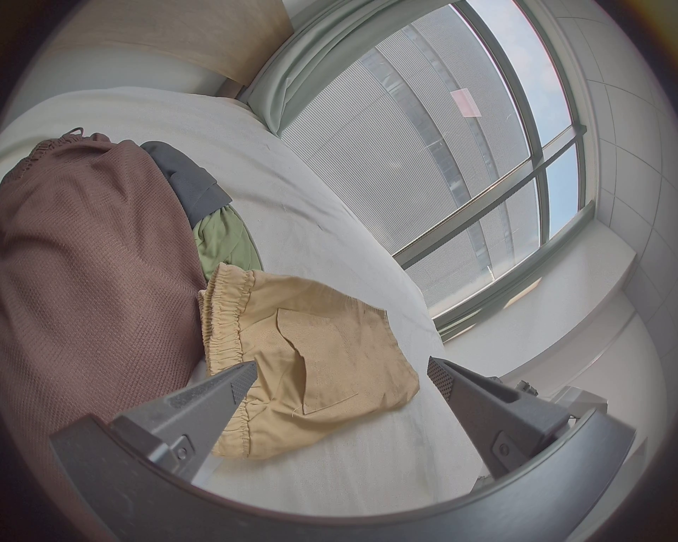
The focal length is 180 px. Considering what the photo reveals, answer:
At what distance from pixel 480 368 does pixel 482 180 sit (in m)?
1.769

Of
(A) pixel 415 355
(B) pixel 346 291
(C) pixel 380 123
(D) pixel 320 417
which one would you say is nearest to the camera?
(D) pixel 320 417

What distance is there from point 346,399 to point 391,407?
189 millimetres

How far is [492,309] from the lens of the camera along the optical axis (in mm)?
1661

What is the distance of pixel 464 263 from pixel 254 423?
1935 millimetres

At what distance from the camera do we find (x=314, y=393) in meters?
0.153

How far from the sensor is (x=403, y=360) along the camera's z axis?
0.440 meters

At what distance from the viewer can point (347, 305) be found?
1.142ft

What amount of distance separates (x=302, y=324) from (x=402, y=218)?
1.325 m

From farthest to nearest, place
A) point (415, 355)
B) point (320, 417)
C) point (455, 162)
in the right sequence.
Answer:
point (455, 162), point (415, 355), point (320, 417)

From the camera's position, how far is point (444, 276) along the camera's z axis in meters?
1.635

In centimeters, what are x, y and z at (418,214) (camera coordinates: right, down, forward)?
(61.5, -44.9, 132.0)

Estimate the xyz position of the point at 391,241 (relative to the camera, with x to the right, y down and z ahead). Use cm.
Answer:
(43.5, -24.9, 146.8)

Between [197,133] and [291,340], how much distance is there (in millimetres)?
472

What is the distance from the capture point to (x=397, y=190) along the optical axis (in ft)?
3.908

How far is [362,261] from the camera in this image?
0.697 metres

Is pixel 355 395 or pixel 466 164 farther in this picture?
pixel 466 164

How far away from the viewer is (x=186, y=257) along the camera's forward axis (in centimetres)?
15.1

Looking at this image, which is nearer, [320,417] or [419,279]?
[320,417]

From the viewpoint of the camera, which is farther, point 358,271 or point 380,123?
point 380,123

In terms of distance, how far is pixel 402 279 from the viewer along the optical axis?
117.2 centimetres

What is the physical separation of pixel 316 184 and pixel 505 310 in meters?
2.230

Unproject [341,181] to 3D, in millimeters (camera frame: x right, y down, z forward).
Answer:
(14, -590, 1123)
